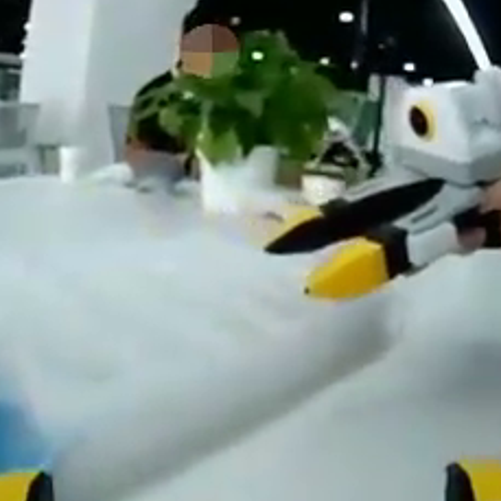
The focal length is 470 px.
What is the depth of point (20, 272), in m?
0.338
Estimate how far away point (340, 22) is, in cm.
495.2
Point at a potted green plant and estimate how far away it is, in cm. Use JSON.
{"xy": [254, 112], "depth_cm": 72.4}
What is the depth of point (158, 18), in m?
3.400
